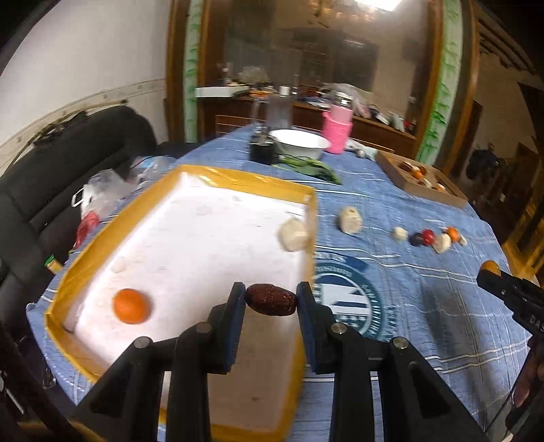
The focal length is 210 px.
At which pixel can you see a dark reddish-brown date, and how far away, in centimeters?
(271, 300), 11.0 centimeters

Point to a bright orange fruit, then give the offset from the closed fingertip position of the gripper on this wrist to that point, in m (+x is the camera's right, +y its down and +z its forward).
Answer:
(132, 306), offset (-0.119, 0.028, 0.014)

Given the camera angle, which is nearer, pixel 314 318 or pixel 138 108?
pixel 314 318

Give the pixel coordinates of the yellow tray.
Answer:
[308,201]

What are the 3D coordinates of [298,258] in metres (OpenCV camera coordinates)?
(0.033, 0.029, 0.247)

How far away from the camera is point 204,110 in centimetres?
102.0

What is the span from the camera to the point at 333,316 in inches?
3.45

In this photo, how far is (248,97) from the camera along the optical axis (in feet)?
2.92

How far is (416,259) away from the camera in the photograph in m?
0.27

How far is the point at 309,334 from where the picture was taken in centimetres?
8.0

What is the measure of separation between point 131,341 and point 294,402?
0.490 ft

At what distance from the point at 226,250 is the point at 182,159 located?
287 millimetres

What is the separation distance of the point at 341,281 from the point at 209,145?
0.46 m

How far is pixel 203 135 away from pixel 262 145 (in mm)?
936

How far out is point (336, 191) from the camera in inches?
13.95

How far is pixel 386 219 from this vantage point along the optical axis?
0.33m

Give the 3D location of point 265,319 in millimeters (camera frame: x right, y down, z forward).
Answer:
(-4, 81, 186)

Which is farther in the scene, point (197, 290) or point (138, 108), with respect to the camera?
point (138, 108)

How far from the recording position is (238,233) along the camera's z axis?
0.892 feet

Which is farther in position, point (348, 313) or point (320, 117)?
point (320, 117)
